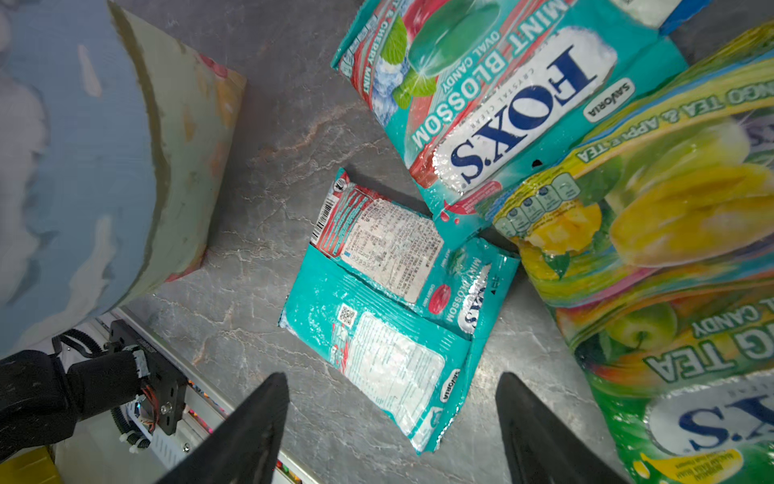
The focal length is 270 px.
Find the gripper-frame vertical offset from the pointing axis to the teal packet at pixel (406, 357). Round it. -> down 5 centimetres
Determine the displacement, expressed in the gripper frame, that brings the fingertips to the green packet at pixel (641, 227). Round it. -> right 10 centimetres; up 4 centimetres; forward 4 centimetres
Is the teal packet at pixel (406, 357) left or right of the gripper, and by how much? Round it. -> right 1 centimetre
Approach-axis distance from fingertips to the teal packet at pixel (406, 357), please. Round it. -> 5 centimetres
